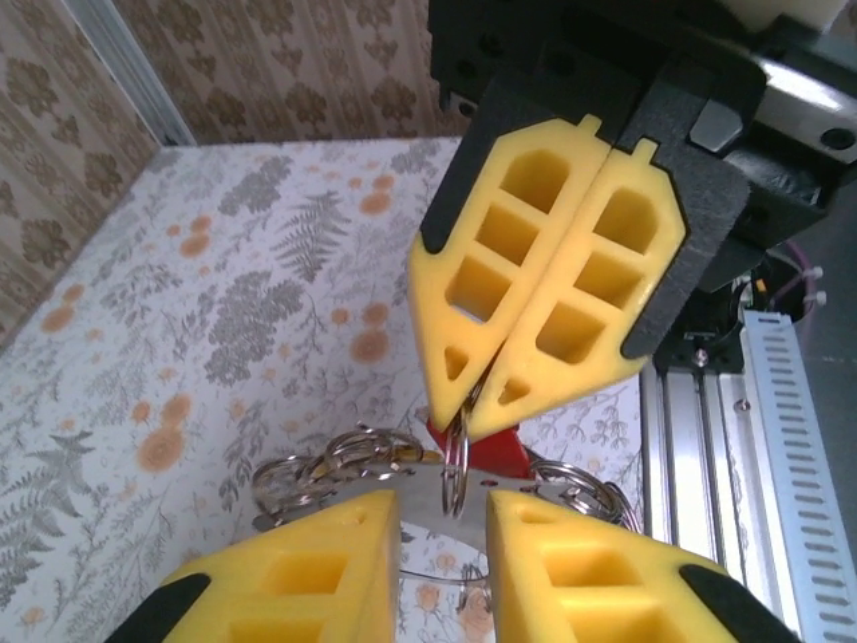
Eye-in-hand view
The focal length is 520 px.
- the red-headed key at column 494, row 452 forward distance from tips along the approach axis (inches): 0.9
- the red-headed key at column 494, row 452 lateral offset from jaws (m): right 0.012
